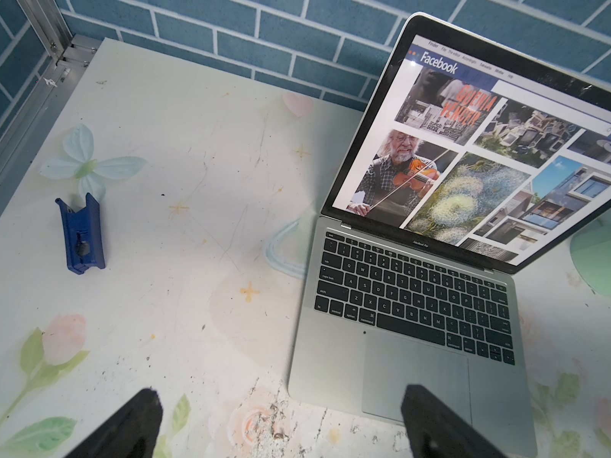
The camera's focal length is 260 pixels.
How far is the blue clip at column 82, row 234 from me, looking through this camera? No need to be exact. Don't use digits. twenty-six centimetres
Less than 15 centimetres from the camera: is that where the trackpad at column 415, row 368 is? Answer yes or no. no
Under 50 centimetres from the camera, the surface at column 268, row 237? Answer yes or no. yes
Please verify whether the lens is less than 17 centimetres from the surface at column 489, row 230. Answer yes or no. no
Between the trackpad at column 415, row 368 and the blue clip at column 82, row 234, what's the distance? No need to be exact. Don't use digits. forty-one centimetres
